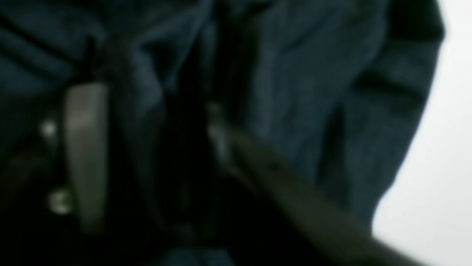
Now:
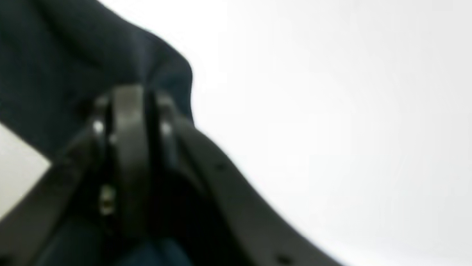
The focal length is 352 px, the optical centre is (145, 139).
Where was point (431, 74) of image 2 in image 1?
out of view
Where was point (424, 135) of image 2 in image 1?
out of view
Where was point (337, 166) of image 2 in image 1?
out of view
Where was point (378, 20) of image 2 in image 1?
out of view
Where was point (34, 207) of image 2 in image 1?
on the gripper
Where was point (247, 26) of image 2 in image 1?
out of view
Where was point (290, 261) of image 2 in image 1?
on the gripper
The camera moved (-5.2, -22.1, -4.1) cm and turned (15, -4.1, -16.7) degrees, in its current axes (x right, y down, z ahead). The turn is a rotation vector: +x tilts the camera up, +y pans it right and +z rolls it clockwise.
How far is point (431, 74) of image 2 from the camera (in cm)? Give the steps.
Match in image 1: out of view, so can't triangulate
Depth by eye ≈ 21.9 cm
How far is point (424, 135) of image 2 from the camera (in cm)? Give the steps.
Match in image 1: out of view, so can't triangulate
Depth by eye ≈ 21.2 cm
